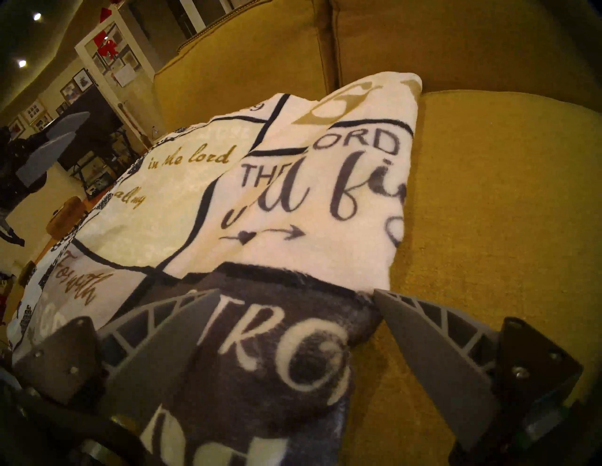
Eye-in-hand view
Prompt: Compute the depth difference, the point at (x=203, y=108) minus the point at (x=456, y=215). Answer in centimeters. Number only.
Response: 42.7

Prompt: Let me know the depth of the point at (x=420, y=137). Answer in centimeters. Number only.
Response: 22.6

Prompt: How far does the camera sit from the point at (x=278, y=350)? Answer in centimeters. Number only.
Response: 9.3

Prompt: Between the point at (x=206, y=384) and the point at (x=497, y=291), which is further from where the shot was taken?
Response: point at (x=497, y=291)

